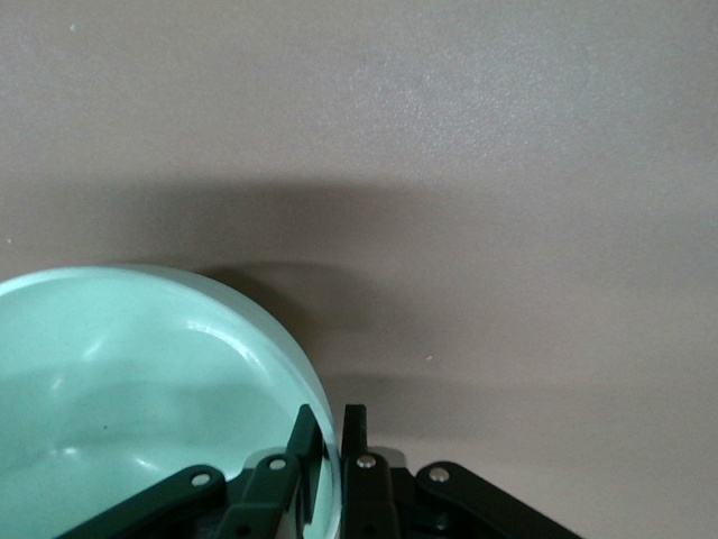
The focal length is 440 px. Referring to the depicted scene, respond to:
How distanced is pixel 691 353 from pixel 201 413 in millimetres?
201

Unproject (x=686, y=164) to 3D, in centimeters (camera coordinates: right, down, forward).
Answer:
(11.4, -3.7, 15.1)

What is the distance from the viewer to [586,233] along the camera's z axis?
0.520 feet

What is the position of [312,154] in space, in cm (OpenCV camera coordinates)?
(-1.8, -4.2, 15.4)

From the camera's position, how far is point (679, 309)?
0.538 ft

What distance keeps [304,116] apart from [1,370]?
5.54 inches

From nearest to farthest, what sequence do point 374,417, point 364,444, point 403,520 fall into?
point 403,520
point 364,444
point 374,417

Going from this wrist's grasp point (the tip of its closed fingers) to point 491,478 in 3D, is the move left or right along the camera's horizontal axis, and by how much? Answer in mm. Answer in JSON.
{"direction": "right", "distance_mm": 67}

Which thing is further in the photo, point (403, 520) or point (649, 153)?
point (649, 153)

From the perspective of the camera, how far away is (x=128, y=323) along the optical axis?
0.555 ft

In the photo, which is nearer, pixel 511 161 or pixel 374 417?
pixel 511 161

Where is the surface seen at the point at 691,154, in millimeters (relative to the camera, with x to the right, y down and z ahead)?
(115, -41, 150)

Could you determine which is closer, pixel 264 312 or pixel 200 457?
pixel 264 312

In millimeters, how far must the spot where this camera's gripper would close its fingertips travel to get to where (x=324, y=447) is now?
26

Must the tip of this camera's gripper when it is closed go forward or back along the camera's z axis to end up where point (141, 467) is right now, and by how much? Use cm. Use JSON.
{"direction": "forward", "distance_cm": 2.0}

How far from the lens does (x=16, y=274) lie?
0.169 metres

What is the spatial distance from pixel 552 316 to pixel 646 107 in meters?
0.080

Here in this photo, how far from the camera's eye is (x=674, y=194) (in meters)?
0.154

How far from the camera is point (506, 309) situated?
0.547 ft

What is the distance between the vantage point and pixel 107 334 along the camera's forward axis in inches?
6.65

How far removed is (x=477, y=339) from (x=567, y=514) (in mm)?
94

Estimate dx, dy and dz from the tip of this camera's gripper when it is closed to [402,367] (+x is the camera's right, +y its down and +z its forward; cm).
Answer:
(2.7, -2.1, 1.0)

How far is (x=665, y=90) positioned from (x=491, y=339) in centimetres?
10.5

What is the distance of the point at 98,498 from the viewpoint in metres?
0.176

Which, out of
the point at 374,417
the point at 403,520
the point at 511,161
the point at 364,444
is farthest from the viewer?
the point at 374,417

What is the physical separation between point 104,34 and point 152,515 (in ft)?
0.491

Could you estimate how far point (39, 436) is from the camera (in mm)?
170
